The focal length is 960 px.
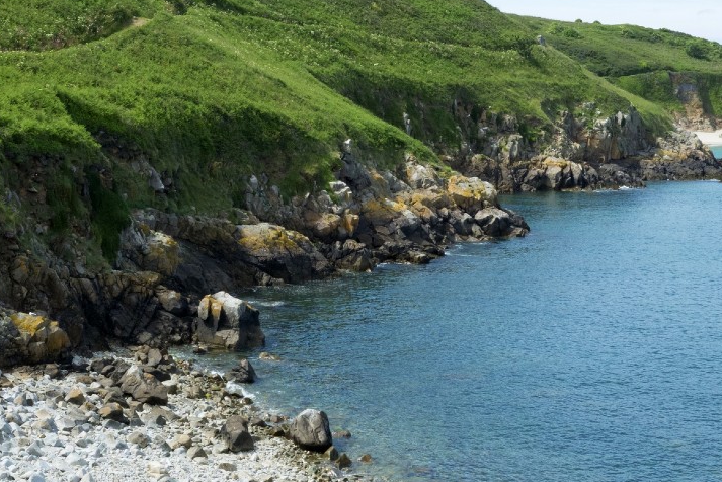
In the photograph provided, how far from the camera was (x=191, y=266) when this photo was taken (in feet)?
194

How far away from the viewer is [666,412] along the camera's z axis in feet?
141

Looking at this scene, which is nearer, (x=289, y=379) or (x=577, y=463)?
(x=577, y=463)

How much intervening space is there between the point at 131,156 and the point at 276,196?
512 inches

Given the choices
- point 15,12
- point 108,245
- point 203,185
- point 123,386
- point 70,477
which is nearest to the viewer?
point 70,477

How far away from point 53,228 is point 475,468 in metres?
26.9

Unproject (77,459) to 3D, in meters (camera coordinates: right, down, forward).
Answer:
(-9.86, 7.55, 34.23)

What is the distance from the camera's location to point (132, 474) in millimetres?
33962

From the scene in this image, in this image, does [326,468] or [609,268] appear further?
[609,268]

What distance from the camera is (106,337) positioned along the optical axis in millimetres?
50361

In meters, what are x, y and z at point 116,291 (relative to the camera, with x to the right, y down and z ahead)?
(-13.01, 2.63, 51.71)

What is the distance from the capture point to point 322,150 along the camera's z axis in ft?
253

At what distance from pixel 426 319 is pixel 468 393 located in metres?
12.7

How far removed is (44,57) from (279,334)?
30.9m

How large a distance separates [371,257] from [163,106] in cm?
1865

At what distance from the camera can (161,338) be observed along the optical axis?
5081 centimetres

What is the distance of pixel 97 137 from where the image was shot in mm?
60450

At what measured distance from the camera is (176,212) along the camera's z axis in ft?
204

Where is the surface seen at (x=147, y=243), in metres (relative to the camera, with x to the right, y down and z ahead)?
(-12.51, 0.12, 56.58)

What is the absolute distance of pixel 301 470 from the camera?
119 feet

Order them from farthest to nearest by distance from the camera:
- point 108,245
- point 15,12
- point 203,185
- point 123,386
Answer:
1. point 15,12
2. point 203,185
3. point 108,245
4. point 123,386

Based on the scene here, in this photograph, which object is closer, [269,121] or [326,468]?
[326,468]

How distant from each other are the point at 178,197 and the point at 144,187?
3096 mm
